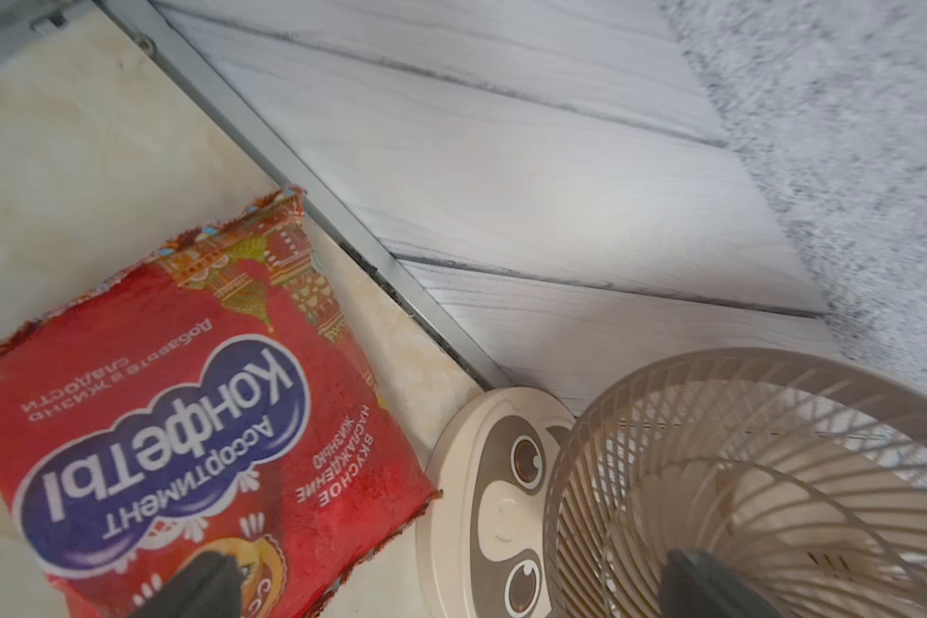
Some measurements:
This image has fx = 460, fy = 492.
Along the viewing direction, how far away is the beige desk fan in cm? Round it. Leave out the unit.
23
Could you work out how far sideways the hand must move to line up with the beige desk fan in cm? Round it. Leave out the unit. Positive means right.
18
